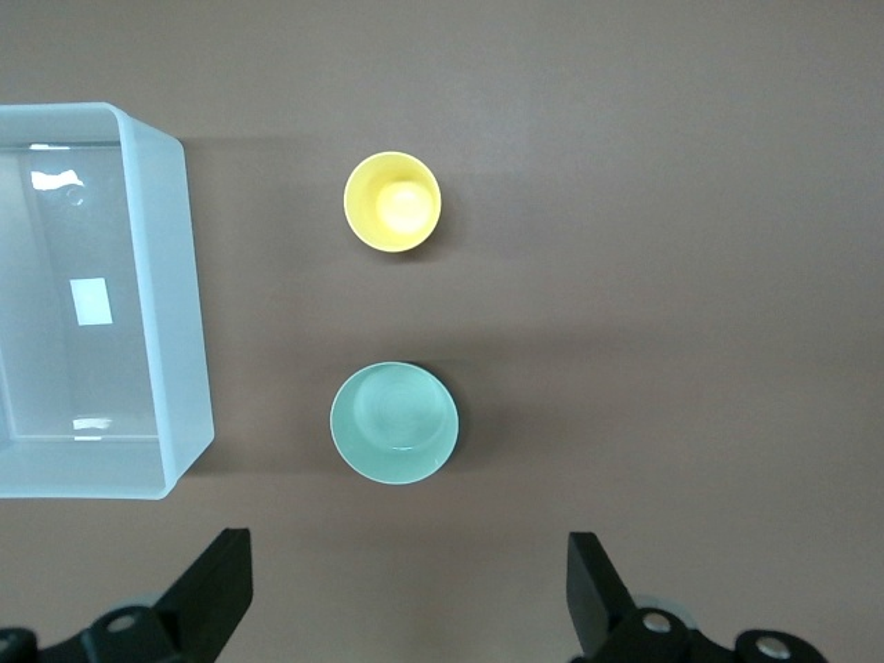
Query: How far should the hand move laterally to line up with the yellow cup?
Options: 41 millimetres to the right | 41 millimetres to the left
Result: 41 millimetres to the left
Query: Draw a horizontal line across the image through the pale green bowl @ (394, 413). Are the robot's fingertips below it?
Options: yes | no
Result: yes
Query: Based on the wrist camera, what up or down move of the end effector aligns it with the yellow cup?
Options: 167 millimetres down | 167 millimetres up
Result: 167 millimetres up
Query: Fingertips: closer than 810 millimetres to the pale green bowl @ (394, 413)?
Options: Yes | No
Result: Yes
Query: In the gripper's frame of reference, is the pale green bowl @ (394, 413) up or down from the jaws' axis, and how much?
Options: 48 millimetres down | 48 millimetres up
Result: 48 millimetres down
